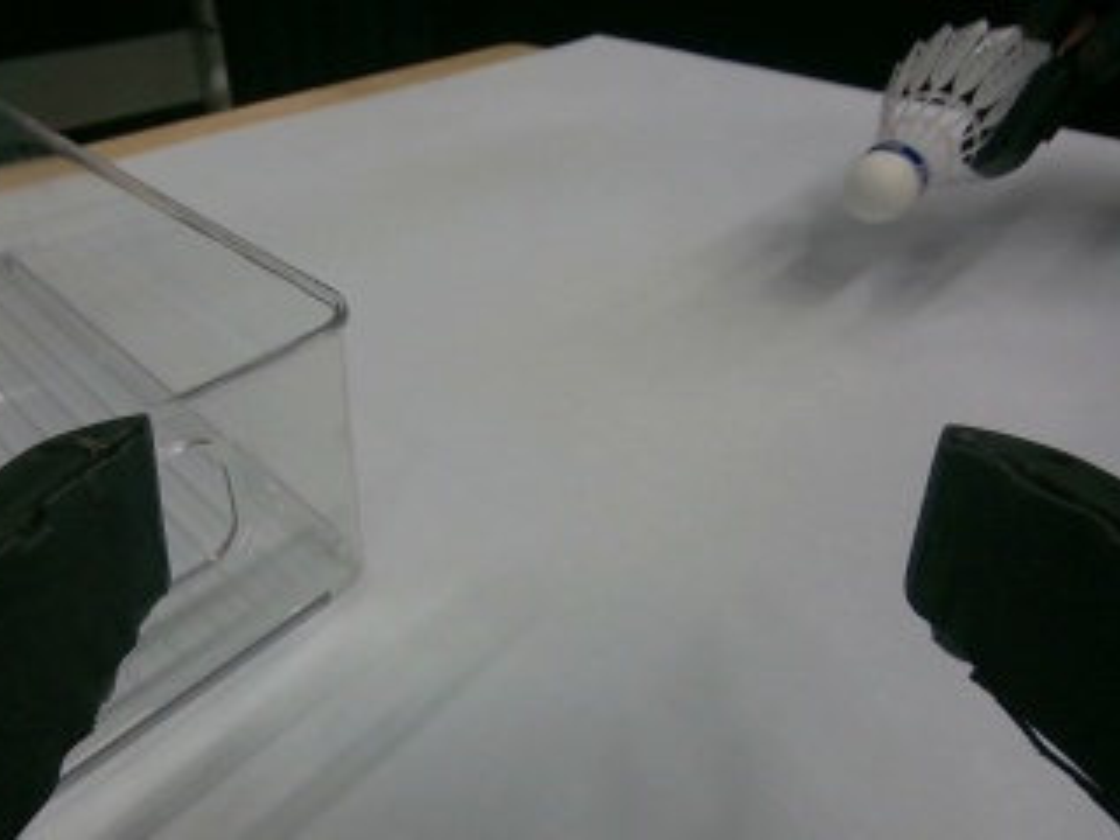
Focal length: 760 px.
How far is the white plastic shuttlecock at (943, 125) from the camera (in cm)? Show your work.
Real size ≈ 4.1 cm
Opposite edges: (887, 89), (978, 147)
Apparent size = √((978 − 887)² + (147 − 89)²) = 108 px
Depth = focal length × real size / apparent size = 760 × 4.1 / 108 = 28.9 cm
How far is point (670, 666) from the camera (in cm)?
18.0
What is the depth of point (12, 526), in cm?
6.5
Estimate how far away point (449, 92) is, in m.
0.53
